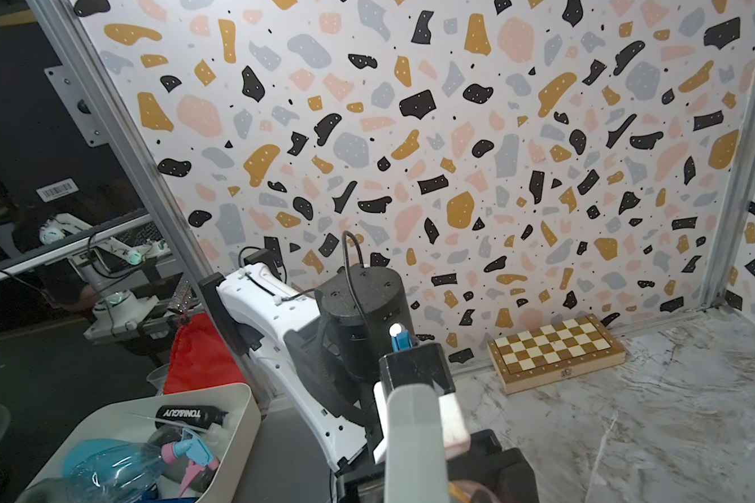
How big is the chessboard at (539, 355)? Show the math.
Physical span ≈ 24.3 cm
Edge pixels: (496, 367), (613, 336)
Span in pixels = √((613 − 496)² + (367 − 336)²) = 121 px
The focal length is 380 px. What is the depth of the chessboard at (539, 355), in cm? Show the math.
Distance = focal length × physical span ÷ span in pixels = 380 × 24.3 ÷ 121 = 76.3 cm
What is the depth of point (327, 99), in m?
0.59
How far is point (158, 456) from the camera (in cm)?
62.2
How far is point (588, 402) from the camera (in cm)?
68.7
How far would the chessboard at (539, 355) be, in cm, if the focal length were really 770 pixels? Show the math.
Distance = focal length × physical span ÷ span in pixels = 770 × 24.3 ÷ 121 = 154.6 cm
